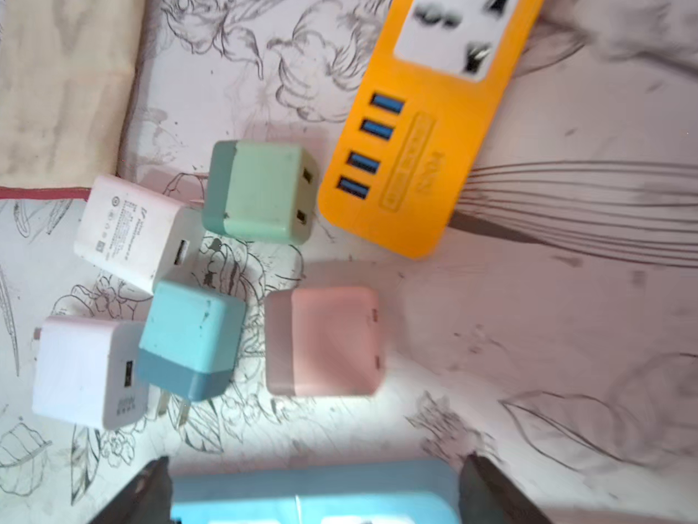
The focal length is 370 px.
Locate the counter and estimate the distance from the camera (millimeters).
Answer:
[600,346], 147 millimeters

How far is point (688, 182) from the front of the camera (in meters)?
0.147

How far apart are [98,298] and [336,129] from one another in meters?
0.168

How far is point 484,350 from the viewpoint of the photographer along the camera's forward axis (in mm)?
157

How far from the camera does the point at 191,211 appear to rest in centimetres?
18.2

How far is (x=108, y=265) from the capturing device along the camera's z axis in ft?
0.593

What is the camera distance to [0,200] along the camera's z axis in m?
0.246

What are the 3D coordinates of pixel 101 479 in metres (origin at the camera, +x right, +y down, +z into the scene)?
(-0.141, 0.115, 0.197)

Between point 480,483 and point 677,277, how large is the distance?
110 millimetres

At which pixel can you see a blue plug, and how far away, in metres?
(190, 340), 0.163 metres

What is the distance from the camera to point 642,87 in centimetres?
15.5

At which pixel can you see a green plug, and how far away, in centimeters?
(262, 190), 16.3 centimeters

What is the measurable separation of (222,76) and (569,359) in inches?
8.35

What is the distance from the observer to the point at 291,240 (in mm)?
165

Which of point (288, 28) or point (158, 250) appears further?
point (288, 28)

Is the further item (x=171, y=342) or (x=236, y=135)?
(x=236, y=135)

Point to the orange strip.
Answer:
[437, 99]

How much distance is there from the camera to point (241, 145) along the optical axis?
0.167 meters

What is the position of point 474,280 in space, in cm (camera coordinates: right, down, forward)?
(5.1, 0.7, 16.1)

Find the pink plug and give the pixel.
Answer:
(323, 340)

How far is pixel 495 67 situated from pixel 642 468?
14.0cm
